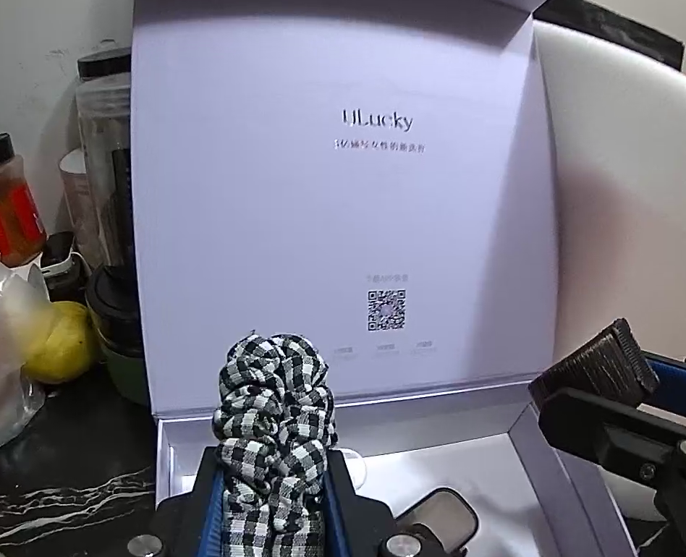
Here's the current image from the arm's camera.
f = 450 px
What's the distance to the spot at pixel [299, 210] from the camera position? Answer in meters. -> 0.193 m
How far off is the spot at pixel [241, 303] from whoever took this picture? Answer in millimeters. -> 189 mm
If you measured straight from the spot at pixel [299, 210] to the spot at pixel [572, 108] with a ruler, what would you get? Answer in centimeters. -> 16.5 cm
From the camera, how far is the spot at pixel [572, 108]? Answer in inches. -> 8.4 in
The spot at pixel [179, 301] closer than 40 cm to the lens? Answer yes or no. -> yes
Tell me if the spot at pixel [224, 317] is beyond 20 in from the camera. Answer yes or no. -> no
